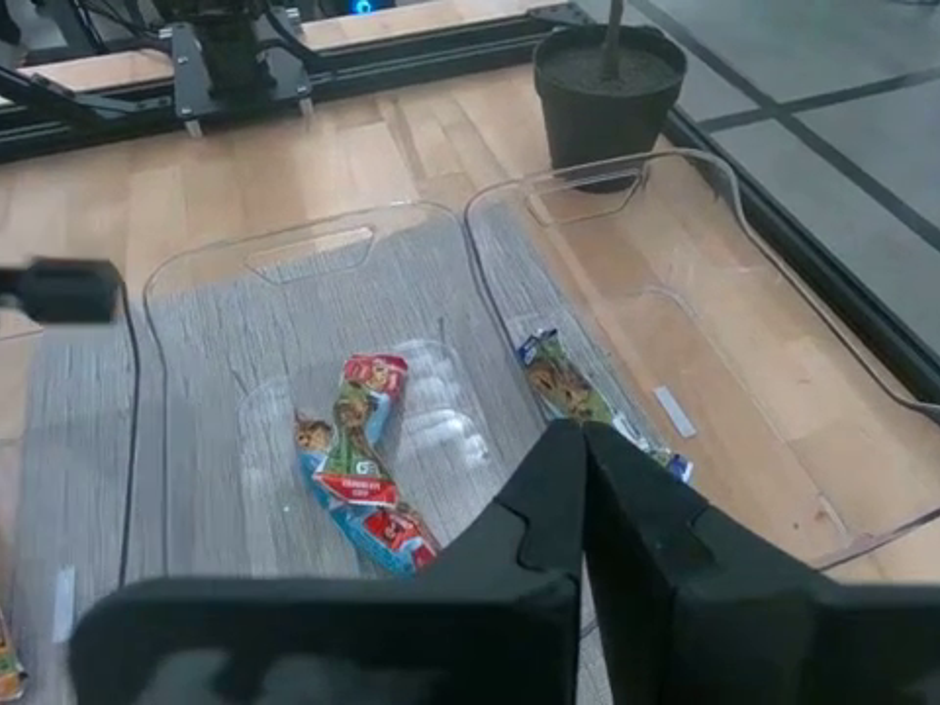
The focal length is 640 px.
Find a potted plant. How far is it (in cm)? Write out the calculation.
Pixel: (610, 69)
Opposite edges: (539, 95), (687, 63)
Size in pixels = sqrt((687 - 539)^2 + (95 - 63)^2) = 151 px
True size: about 12.1 cm
Depth = focal length * true size / size in pixels = 640 * 12.1 / 151 = 51.3 cm
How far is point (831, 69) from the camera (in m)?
2.401
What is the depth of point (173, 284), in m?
0.477
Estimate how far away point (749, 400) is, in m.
0.408
